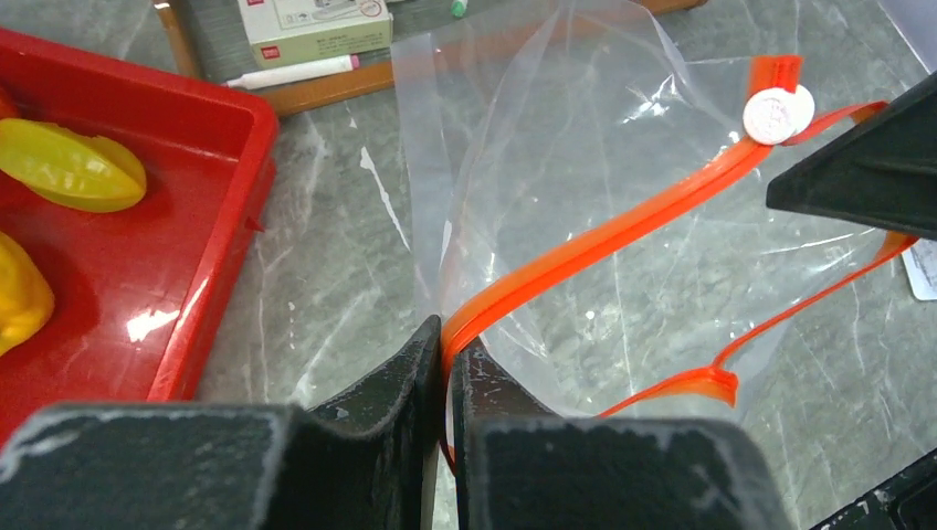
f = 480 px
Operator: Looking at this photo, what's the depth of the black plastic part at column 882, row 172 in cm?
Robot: 17.6 cm
